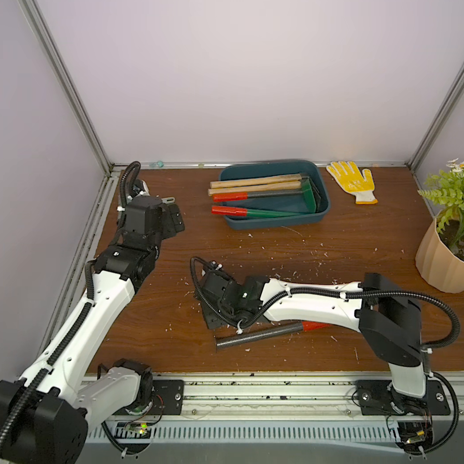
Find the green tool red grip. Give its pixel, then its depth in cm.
(309, 201), 105.3 cm
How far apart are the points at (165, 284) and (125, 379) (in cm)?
34.0
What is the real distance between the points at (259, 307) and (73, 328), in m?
0.29
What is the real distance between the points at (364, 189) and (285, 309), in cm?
73.2
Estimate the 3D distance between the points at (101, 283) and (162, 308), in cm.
41.7
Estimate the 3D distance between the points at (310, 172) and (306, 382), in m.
0.66
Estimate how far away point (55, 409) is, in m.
0.38
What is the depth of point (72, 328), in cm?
45.0
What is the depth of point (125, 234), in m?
0.59
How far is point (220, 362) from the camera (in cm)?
80.0
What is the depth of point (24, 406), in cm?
37.5
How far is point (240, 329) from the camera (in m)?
0.58
